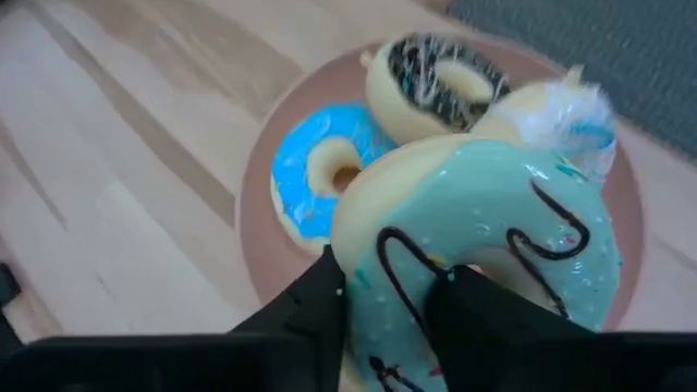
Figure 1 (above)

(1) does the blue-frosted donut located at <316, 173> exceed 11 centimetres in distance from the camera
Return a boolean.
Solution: true
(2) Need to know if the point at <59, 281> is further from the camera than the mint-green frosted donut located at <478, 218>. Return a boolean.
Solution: true
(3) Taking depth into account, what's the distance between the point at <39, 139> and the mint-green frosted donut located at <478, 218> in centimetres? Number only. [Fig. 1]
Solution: 28.6
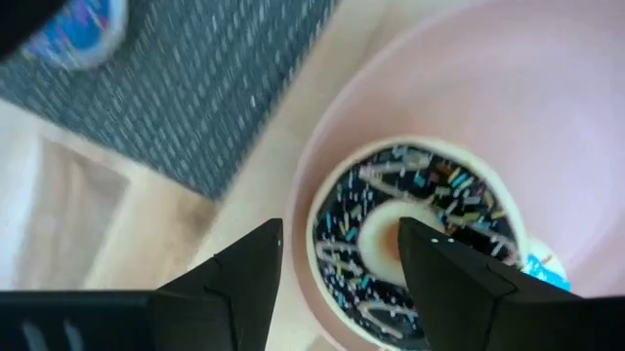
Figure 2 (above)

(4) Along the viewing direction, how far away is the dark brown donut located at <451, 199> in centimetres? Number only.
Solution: 10.9
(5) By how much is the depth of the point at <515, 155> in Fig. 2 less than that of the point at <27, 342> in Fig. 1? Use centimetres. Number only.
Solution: 4.8
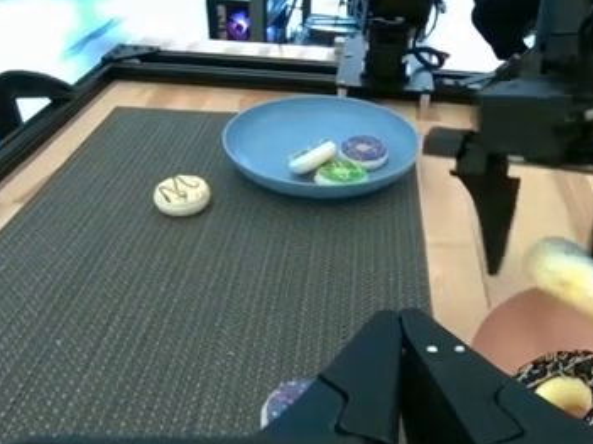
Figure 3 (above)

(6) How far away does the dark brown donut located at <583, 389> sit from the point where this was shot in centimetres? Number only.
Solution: 27.5
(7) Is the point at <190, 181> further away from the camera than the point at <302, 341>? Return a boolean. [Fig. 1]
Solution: true
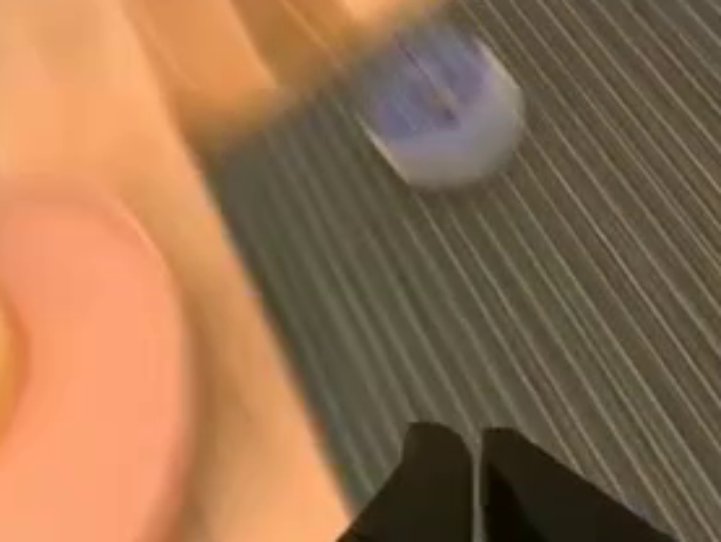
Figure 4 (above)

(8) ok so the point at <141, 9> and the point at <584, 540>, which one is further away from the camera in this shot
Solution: point at <141, 9>
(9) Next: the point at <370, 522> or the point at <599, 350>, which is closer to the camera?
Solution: point at <370, 522>
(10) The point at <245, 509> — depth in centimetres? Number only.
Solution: 26.4
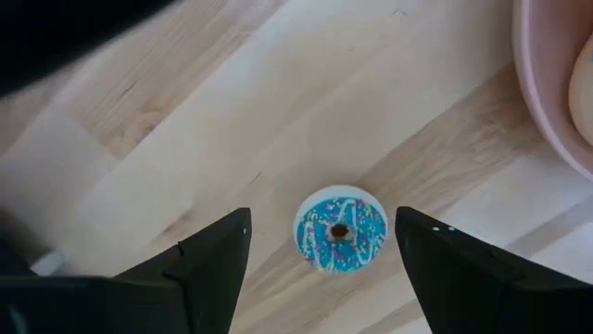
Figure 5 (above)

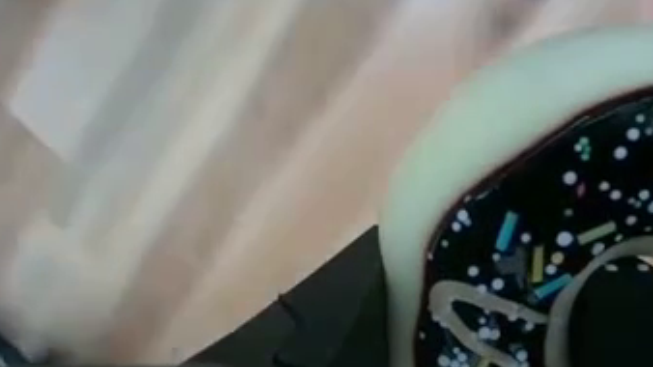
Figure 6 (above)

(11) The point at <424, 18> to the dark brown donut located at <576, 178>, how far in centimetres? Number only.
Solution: 17.3
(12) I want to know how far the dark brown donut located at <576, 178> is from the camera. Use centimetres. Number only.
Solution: 7.9
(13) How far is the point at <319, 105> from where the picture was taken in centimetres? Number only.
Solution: 26.4
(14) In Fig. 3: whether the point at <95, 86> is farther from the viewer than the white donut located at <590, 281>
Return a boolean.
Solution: true
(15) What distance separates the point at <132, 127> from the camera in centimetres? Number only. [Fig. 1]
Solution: 22.8
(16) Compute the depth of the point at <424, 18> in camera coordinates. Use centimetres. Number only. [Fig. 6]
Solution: 23.9
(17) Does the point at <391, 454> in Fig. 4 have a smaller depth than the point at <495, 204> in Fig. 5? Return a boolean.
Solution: false
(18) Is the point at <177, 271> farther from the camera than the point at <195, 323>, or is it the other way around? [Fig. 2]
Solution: point at <177, 271>
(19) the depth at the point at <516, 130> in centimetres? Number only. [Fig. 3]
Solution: 28.9
